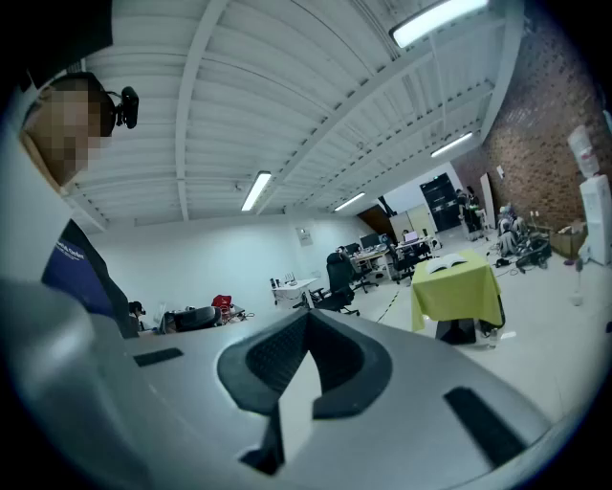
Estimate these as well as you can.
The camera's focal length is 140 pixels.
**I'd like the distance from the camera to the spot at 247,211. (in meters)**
3.676

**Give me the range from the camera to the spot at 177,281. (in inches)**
89.6

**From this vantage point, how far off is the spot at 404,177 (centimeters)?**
400.5

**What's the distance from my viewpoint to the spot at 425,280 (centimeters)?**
93.9

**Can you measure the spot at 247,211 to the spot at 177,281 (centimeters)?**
235.0

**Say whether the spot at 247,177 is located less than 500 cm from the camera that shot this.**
Yep

